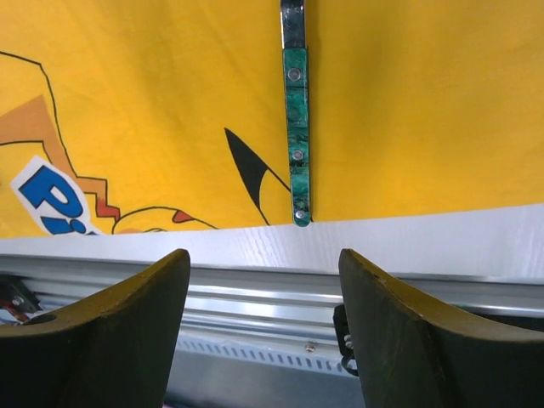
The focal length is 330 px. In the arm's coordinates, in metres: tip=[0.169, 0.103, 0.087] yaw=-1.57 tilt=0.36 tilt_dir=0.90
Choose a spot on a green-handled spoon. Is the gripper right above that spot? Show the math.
Green-handled spoon: at (295, 127)
Where the gripper would land: (298, 171)
Error right in the image ≈ -0.004 m
Error up in the image ≈ 0.029 m
Image right, in the arm's axes = (cos(yaw), sin(yaw)) = (cos(-1.57), sin(-1.57)) = (0.001, -1.000)
Image up, in the arm's axes = (-sin(yaw), cos(yaw)) = (1.000, 0.001)
Move = error right × image right + error up × image up = -0.004 × (0.001, -1.000) + 0.029 × (1.000, 0.001) = (0.029, 0.004) m
Target = tip + move = (0.169, 0.103) + (0.029, 0.004) = (0.198, 0.107) m
Length of the move = √(0.029² + 0.004²) = 0.029 m
Lined up (within 0.02 m)? 0.029 ≥ 0.02, so no
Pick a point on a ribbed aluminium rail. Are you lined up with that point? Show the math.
Ribbed aluminium rail: at (255, 285)
Where the gripper would land: (298, 171)
Error right in the image ≈ -0.034 m
Error up in the image ≈ -0.134 m
Image right, in the arm's axes = (cos(yaw), sin(yaw)) = (cos(-1.57), sin(-1.57)) = (0.001, -1.000)
Image up, in the arm's axes = (-sin(yaw), cos(yaw)) = (1.000, 0.001)
Move = error right × image right + error up × image up = -0.034 × (0.001, -1.000) + (-0.134) × (1.000, 0.001) = (-0.134, 0.034) m
Target = tip + move = (0.169, 0.103) + (-0.134, 0.034) = (0.035, 0.137) m
Length of the move = √((-0.134)² + 0.034²) = 0.138 m
Lined up (within 0.02 m)? 0.138 ≥ 0.02, so no
